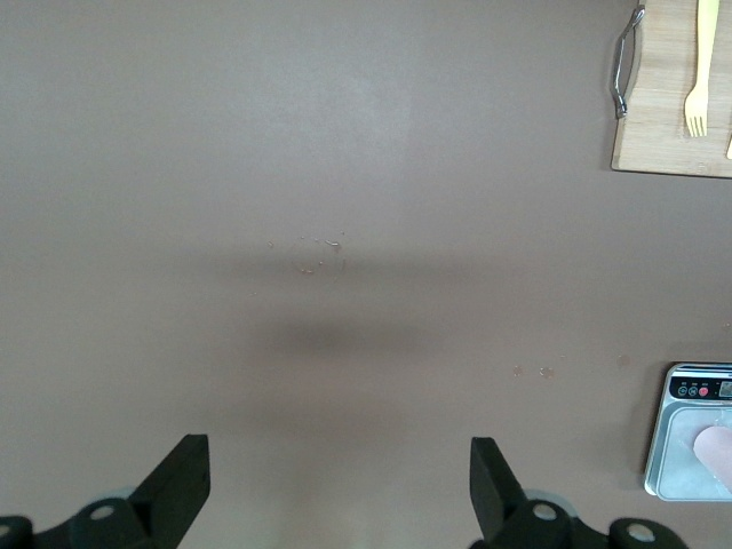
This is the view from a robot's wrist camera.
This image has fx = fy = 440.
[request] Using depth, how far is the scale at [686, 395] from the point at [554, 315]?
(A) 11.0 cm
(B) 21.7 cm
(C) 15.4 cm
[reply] (B) 21.7 cm
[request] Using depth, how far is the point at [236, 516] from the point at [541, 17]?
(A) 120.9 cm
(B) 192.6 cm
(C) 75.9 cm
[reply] (C) 75.9 cm
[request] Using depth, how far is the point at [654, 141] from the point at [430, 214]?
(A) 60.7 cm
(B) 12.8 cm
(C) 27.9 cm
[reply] (C) 27.9 cm
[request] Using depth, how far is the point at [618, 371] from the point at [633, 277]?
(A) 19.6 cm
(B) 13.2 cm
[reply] (B) 13.2 cm
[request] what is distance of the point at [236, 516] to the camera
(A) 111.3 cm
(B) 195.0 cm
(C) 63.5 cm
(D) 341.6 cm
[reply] (C) 63.5 cm
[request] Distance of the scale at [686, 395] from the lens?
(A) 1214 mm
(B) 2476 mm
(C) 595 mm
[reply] (C) 595 mm
